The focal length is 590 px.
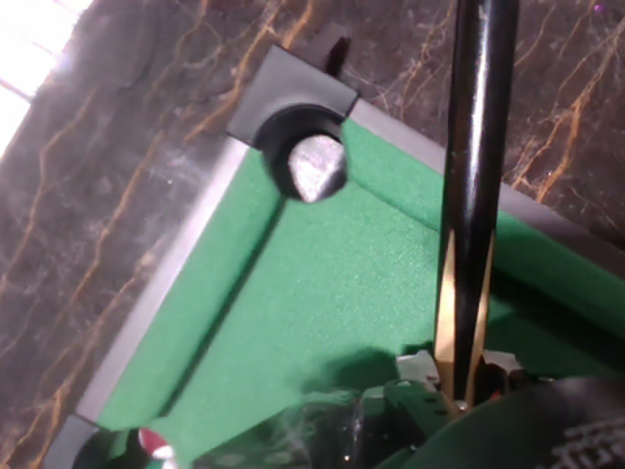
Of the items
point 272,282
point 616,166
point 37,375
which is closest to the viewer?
point 272,282

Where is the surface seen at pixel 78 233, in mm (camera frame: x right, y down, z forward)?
(-117, 0, 306)

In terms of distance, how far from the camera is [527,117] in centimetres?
28.5

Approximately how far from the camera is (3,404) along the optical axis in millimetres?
309

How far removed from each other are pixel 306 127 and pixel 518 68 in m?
0.116

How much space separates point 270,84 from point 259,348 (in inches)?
4.13

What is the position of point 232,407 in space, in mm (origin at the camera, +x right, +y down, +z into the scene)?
(-32, 70, 243)

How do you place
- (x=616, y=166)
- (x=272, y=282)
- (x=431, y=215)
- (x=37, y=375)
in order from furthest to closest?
(x=37, y=375) > (x=616, y=166) > (x=272, y=282) > (x=431, y=215)

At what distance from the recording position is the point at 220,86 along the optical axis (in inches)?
11.81

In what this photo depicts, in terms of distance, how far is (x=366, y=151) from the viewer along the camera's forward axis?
8.70 inches

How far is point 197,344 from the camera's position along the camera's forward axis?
23.2 cm

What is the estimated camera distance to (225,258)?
9.02 inches

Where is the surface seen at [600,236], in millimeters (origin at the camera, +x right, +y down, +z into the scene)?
(142, 1, 282)

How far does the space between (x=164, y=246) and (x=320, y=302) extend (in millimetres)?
101

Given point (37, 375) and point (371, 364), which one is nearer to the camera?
point (371, 364)

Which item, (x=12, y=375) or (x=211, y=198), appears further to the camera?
(x=12, y=375)

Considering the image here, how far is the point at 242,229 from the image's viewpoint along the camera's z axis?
22.9 centimetres

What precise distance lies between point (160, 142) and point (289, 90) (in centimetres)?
10.5

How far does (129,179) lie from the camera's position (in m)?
0.304

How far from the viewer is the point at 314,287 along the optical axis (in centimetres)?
24.0

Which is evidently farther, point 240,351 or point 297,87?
point 240,351

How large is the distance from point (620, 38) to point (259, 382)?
9.29 inches

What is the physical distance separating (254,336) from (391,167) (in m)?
0.088
